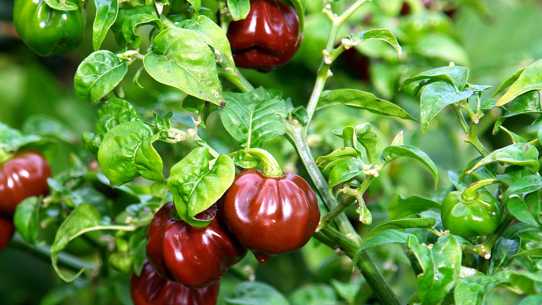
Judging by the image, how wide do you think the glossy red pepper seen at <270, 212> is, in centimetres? 3.9
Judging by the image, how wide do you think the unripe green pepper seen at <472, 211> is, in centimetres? 2.3
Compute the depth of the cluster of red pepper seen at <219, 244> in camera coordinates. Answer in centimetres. 32.7
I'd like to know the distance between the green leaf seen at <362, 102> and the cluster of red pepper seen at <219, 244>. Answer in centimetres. 9.0
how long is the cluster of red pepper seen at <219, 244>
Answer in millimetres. 84
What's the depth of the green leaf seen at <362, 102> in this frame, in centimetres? 35.0
